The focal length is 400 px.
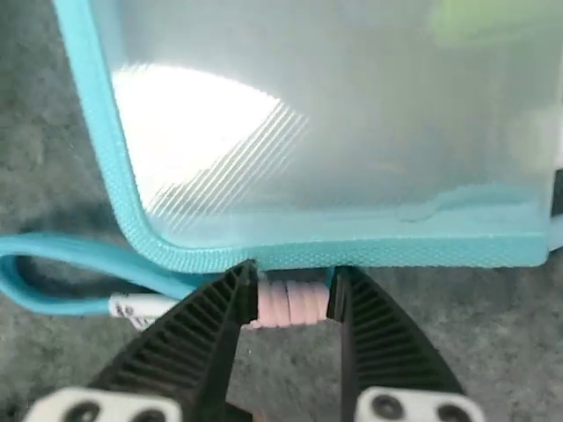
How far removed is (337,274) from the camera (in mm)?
124

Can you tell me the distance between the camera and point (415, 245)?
133mm

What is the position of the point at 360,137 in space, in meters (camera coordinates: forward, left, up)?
(0.136, -0.024, 0.025)

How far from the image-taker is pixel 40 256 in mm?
156

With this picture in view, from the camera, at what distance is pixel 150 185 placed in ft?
0.442

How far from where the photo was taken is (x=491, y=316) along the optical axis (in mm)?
159

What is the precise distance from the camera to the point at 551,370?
0.167 m

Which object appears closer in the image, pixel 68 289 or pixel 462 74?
pixel 462 74

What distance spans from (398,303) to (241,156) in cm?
8.5

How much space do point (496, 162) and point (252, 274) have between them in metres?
0.092

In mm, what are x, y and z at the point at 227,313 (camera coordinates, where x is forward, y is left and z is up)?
(107, 17, -27)

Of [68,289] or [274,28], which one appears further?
[68,289]

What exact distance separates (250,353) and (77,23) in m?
0.136

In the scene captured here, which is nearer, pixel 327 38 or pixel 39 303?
pixel 327 38

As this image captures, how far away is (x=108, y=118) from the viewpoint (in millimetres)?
128

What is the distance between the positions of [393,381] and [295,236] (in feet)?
0.210

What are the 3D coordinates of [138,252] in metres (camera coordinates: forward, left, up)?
(0.141, 0.053, -0.015)

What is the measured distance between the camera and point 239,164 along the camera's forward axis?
0.140m

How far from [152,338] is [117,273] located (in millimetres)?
57

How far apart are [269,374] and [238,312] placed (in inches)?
2.69

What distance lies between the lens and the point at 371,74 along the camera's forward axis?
0.426ft
